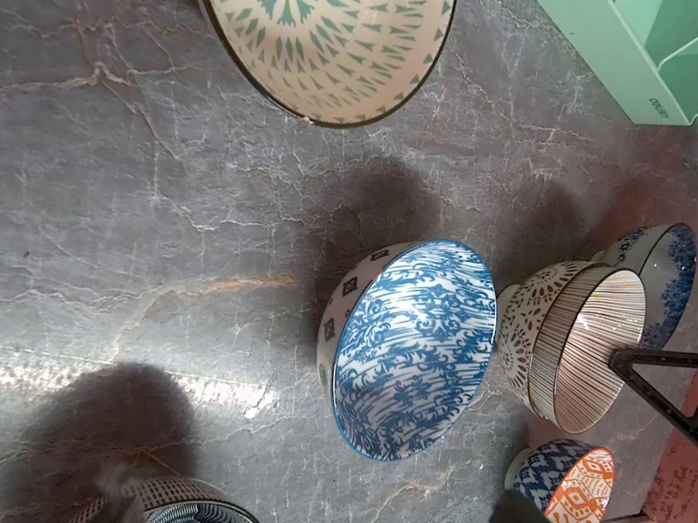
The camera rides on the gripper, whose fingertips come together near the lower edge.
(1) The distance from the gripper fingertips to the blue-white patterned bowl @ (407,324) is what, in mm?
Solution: That's about 208 mm.
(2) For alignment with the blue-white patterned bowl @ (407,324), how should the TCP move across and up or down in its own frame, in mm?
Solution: Move the gripper 60 mm to the right and 80 mm down.
